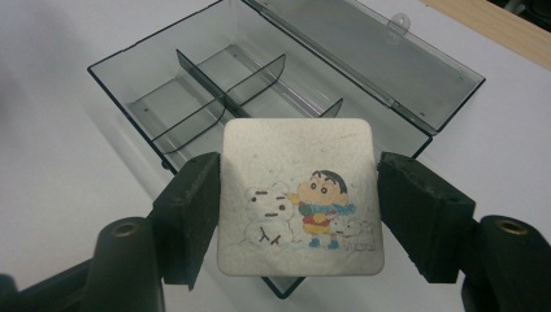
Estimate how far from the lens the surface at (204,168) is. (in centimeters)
Around 8.3 cm.
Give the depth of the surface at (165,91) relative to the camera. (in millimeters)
Close to 229 mm.
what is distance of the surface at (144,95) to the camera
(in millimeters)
It's roughly 226 mm from the lens.
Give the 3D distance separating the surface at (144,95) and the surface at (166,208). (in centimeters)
The distance is about 19.0 cm.
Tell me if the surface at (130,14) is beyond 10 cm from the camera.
yes
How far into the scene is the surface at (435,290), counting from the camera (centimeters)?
Roughly 16.5 cm.
